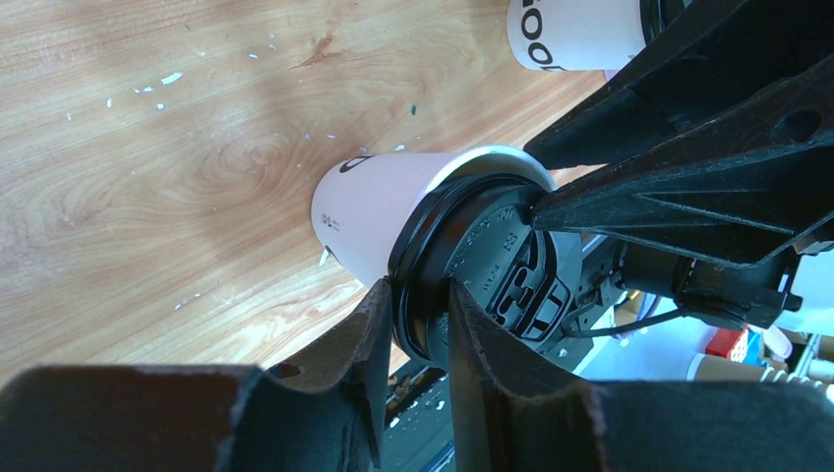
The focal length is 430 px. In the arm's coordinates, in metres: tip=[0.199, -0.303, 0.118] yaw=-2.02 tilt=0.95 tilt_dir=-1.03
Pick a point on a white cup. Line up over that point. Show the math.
White cup: pixel (568, 34)
Going straight down, the gripper lands at: (420, 289)
Offset right in the image ~ 0.155 m
Offset up in the image ~ 0.130 m
Image right, in the arm's axes = (cos(yaw), sin(yaw)) = (cos(-2.02), sin(-2.02)) = (-0.434, -0.901)
Image up, in the arm's axes = (-sin(yaw), cos(yaw)) = (0.901, -0.434)
Move = offset right * image right + offset up * image up = 0.155 * (-0.434, -0.901) + 0.130 * (0.901, -0.434) = (0.050, -0.196) m
Target = tip + move = (0.199, -0.303) + (0.050, -0.196) = (0.249, -0.499) m
Distance to move = sqrt(0.050**2 + (-0.196)**2) = 0.202 m
Already lined up (within 0.02 m)? 0.202 >= 0.02, so no
